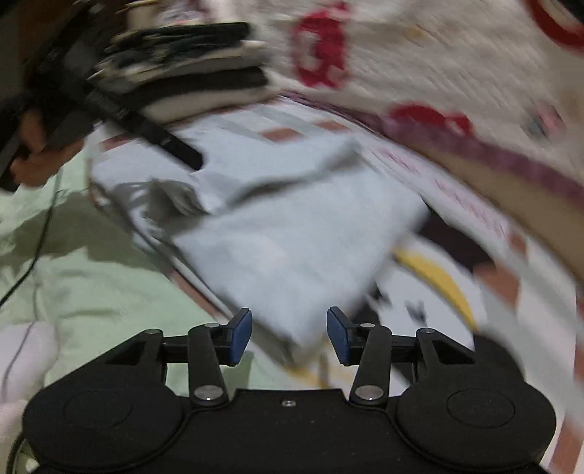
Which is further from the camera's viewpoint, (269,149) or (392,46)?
(392,46)

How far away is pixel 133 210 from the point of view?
243 mm

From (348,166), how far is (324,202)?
7.6 centimetres

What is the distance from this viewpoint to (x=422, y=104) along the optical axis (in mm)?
429

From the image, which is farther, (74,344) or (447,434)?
(74,344)

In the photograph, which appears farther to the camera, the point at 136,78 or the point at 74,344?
the point at 136,78

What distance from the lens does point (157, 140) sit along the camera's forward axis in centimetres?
17.0

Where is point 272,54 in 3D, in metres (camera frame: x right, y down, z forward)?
(-0.049, -0.593, 0.659)

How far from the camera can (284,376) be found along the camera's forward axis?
6.95 inches

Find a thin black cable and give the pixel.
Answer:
[37,255]

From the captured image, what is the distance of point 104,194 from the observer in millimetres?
275

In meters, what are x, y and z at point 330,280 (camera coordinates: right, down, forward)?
(0.033, 0.024, 0.210)

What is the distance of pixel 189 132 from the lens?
1.483ft

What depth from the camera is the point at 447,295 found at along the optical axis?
0.240 m

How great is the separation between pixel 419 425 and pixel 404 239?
0.276 meters

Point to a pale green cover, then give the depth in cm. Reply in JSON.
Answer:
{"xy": [84, 284], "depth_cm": 18.5}

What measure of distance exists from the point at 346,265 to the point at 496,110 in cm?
41.8

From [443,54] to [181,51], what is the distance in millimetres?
482
